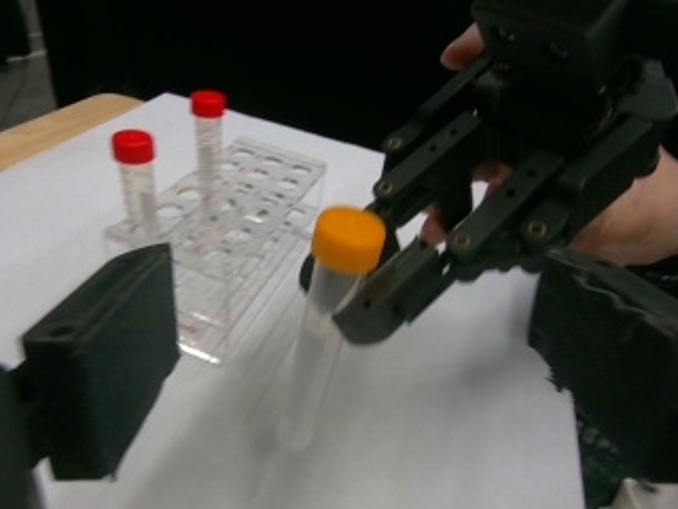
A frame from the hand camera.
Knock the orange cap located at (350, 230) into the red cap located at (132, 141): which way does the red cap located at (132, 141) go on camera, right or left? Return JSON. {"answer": "left"}
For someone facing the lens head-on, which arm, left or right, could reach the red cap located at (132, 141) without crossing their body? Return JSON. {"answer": "right"}
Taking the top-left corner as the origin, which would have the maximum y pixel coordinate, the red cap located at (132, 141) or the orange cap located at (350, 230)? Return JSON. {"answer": "the orange cap"}
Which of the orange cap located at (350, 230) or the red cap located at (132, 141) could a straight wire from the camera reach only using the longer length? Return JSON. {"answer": "the red cap"}
